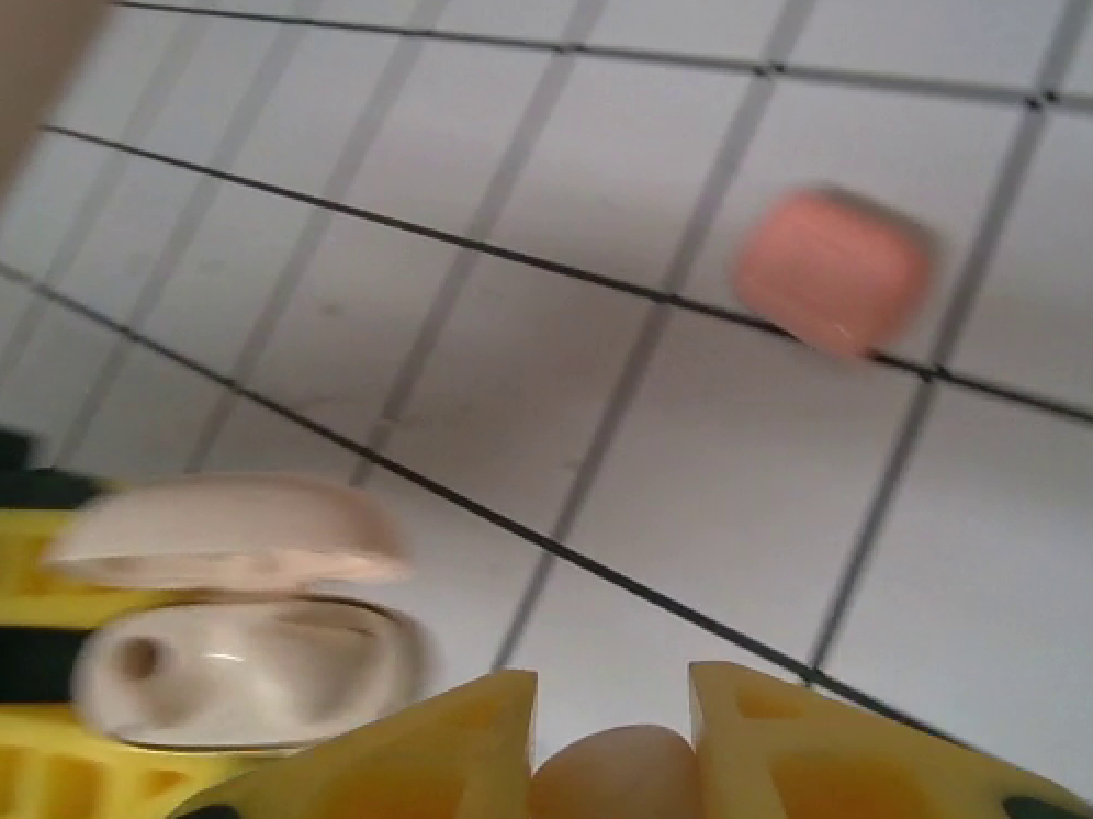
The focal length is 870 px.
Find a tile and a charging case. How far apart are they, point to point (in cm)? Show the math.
Tile: at (1061, 604), depth: about 23.5 cm
Charging case: at (260, 664), depth: about 13.1 cm
Gap across the image: about 17.9 cm
Depth gap = 23.5 - 13.1 = 10.4 cm
Total distance = sqrt(gap across the image^2 + depth gap^2) = sqrt(17.9^2 + 10.4^2) = 20.7 cm
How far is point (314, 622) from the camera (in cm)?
13.4
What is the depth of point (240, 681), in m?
0.132
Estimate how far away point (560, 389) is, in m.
0.332
